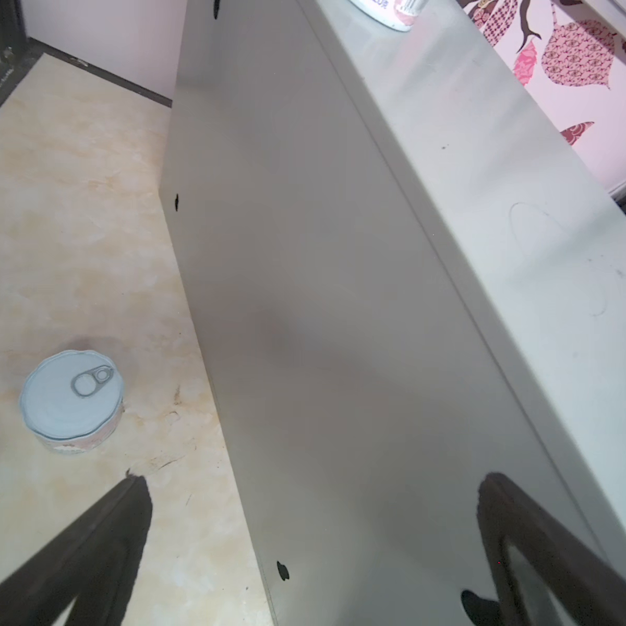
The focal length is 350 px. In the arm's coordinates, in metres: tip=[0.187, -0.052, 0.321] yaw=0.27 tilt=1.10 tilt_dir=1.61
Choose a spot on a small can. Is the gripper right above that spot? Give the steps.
Small can: pixel (73, 389)
Spot straight below the gripper: (172, 533)
Offset right in the picture ≈ -0.108 m
Offset up in the picture ≈ 0.095 m
Picture right, in the arm's axes = (cos(yaw), sin(yaw)) = (cos(0.27), sin(0.27)) = (0.964, 0.267)
Picture up, in the arm's axes = (-sin(yaw), cos(yaw)) = (-0.267, 0.964)
Move = offset right · picture right + offset up · picture up = -0.108 · (0.964, 0.267) + 0.095 · (-0.267, 0.964) = (-0.129, 0.063) m
Target = tip + move = (0.187, -0.052) + (-0.129, 0.063) = (0.058, 0.011) m
Distance to move = √((-0.129)² + 0.063²) = 0.144 m
Lined up (within 0.02 m)? 0.144 ≥ 0.02, so no
